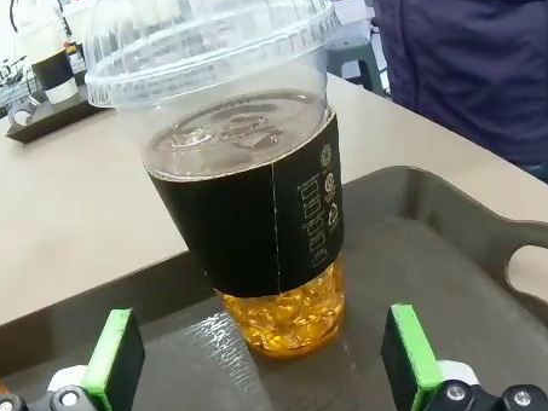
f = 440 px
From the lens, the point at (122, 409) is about 0.11 meters away.
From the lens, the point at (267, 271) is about 0.16 meters away.
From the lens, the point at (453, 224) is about 0.24 meters away.
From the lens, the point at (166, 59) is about 0.12 meters away.
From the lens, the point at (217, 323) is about 0.24 meters away.
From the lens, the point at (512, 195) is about 0.27 meters away.
